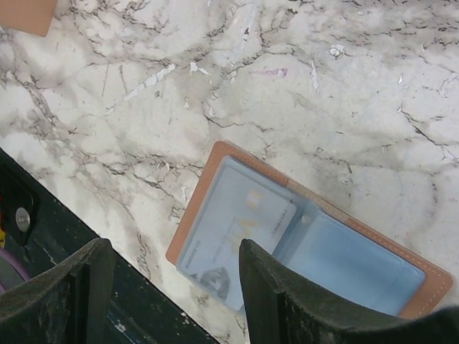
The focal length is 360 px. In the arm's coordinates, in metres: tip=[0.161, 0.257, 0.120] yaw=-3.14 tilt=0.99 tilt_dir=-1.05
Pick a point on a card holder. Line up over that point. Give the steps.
Card holder: at (251, 205)
Going straight down, the gripper lands at: (273, 222)
Gap right in the picture ≈ -0.014 m
Gap up in the picture ≈ 0.011 m
Picture right, in the arm's axes = (cos(yaw), sin(yaw)) = (cos(-3.14), sin(-3.14)) = (-1.000, -0.002)
Picture up, in the arm's axes = (-sin(yaw), cos(yaw)) = (0.002, -1.000)
Move = gap right × picture right + gap up × picture up = -0.014 × (-1.000, -0.002) + 0.011 × (0.002, -1.000) = (0.014, -0.011) m
Goal = tip + move = (0.161, 0.257) + (0.014, -0.011) = (0.175, 0.246) m
Distance to move = √(0.014² + (-0.011)²) = 0.018 m
Lined up already (within 0.02 m)? 0.018 < 0.02, so yes
